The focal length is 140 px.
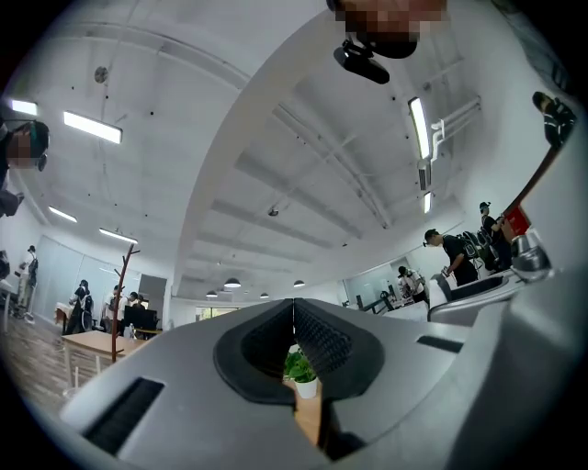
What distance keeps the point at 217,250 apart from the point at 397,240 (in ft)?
22.488

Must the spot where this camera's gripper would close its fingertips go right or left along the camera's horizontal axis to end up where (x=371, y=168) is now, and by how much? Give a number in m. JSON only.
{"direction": "right", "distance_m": 1.713}

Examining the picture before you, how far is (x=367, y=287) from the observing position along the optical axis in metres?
5.518

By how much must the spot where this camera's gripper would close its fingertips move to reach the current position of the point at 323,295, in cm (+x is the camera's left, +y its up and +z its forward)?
(-152.9, -304.2, 648.6)

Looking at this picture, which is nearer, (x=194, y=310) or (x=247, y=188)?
(x=247, y=188)

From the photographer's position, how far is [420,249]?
406.2cm

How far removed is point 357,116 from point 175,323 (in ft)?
31.958

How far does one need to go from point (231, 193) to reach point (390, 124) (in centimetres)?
350.2

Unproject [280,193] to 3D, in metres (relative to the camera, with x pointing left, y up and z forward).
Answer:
(0.279, 0.899, 2.972)

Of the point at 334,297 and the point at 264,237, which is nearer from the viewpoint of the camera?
the point at 264,237

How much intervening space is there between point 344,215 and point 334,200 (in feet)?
2.851

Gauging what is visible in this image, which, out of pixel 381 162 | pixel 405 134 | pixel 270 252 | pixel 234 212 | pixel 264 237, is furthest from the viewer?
pixel 270 252

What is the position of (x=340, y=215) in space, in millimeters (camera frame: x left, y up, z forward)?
(-1506, 603, 4299)

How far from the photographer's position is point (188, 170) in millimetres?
2260

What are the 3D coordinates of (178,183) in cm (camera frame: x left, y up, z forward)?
(250.1, 111.4, 242.7)

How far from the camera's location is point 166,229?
352.4 centimetres

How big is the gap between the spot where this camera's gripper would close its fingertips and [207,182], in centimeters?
121.7

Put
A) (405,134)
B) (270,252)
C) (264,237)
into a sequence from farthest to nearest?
1. (270,252)
2. (264,237)
3. (405,134)

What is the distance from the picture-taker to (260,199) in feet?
10.737

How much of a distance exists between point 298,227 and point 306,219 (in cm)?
43.9

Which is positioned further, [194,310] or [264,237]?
[194,310]

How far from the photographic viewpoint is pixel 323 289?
6690mm

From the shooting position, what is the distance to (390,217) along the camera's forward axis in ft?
15.092

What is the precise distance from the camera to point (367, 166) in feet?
8.549

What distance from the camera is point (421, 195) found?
360.4cm

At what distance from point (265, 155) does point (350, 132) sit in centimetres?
156.2

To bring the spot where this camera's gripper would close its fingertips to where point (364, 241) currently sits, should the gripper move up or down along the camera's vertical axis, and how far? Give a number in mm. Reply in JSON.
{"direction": "down", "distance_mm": 288}
